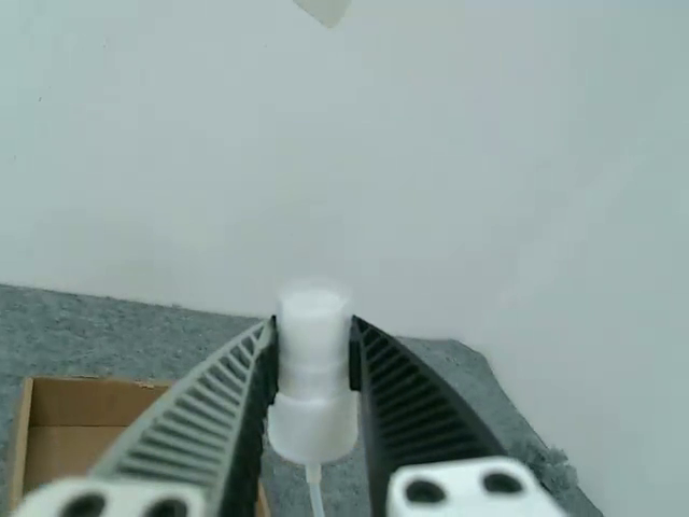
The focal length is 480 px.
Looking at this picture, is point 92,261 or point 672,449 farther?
point 672,449

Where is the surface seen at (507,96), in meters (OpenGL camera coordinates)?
(0.194, 0.197, -0.582)

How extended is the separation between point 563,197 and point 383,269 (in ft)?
0.984

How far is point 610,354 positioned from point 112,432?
667mm

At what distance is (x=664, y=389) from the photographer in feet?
2.150

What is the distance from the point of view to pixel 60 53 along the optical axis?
385mm

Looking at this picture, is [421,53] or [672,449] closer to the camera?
[421,53]

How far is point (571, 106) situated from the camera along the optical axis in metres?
0.632

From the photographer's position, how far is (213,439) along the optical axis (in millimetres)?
86

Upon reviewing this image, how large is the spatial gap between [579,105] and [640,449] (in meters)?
0.473

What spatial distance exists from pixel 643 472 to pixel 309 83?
660mm

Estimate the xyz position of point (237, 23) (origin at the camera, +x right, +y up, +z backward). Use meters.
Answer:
(-0.093, 0.207, -0.423)

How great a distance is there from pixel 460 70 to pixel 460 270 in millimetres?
307

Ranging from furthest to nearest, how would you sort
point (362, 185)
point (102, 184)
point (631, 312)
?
1. point (631, 312)
2. point (362, 185)
3. point (102, 184)

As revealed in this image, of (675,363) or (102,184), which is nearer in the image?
(102,184)

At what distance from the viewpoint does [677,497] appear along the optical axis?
618mm

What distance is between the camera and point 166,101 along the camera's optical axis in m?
0.436

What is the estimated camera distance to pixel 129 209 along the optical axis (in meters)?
0.480

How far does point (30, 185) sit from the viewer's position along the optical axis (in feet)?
1.419

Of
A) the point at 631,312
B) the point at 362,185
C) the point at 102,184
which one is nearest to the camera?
the point at 102,184

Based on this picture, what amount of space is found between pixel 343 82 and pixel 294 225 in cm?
16.9

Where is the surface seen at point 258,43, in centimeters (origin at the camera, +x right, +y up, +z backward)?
(-7.8, 19.6, -43.9)

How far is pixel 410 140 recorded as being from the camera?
0.564 m
